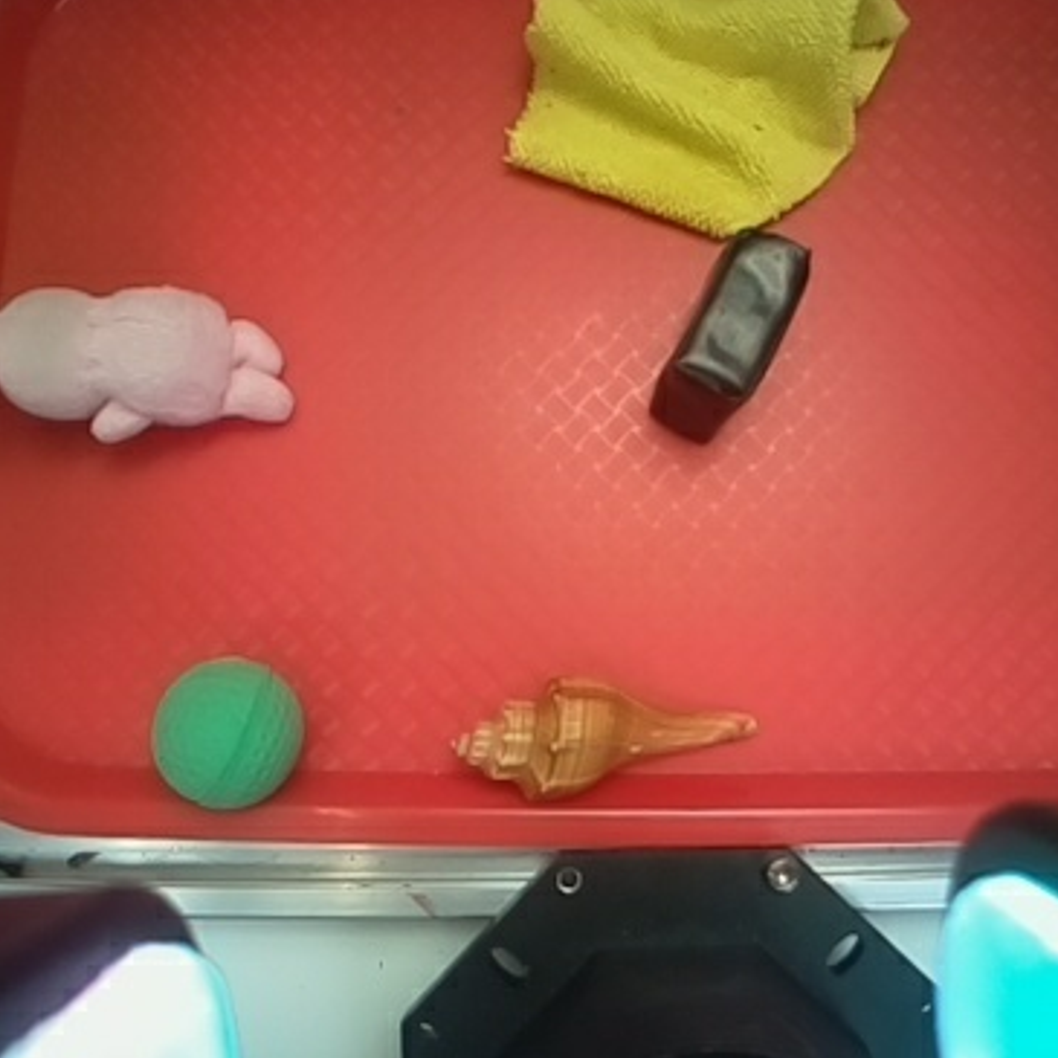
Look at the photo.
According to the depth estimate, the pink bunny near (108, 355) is 25.0 centimeters from the camera.
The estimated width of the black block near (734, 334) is 2.4 centimeters.
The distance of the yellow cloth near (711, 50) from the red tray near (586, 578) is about 16.5 centimeters.
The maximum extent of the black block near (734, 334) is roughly 6.2 centimeters.
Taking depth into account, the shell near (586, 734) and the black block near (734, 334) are 11.4 centimeters apart.
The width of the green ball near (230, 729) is 4.0 centimeters.
